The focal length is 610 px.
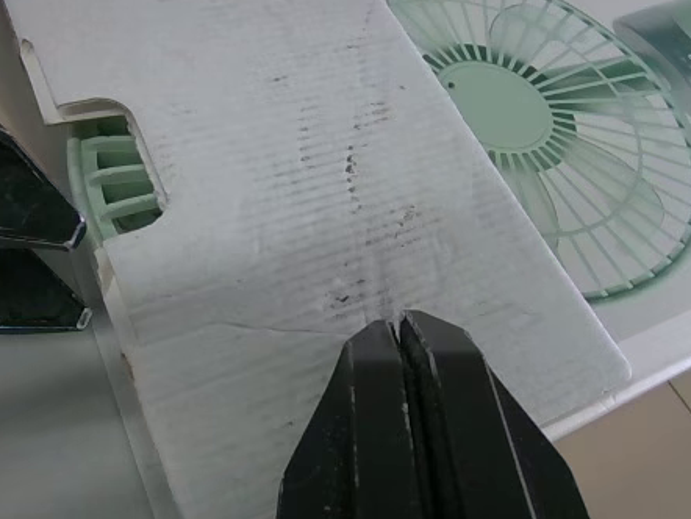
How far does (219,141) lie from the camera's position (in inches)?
4.76

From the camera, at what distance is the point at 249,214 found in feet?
0.373

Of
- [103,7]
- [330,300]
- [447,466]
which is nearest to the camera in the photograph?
[447,466]

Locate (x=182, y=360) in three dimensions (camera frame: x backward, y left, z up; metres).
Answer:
(-0.099, 0.026, -0.016)

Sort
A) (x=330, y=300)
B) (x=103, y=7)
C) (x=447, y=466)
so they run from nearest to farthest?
(x=447, y=466) < (x=330, y=300) < (x=103, y=7)

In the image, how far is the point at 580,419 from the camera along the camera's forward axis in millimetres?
108

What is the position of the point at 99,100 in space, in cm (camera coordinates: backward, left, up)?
(-12.1, 4.8, 3.1)

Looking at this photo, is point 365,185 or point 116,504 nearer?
point 365,185

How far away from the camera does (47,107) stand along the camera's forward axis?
0.118 m

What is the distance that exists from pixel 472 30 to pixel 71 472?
156mm

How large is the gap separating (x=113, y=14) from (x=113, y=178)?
0.040 meters

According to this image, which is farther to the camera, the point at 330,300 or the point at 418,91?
the point at 418,91

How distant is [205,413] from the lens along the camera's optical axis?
0.095m

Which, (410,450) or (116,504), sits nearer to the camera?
(410,450)

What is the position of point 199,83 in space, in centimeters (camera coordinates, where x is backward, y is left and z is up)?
(-12.7, 3.0, 3.6)

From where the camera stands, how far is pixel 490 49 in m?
0.163

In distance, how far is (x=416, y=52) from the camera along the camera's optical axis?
143mm

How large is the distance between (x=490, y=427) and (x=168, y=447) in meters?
0.051

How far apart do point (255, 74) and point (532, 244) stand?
67mm

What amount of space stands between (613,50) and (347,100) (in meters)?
0.089

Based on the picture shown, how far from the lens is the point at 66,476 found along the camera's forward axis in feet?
0.513

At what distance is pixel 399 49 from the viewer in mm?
143

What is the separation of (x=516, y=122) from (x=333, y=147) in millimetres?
51
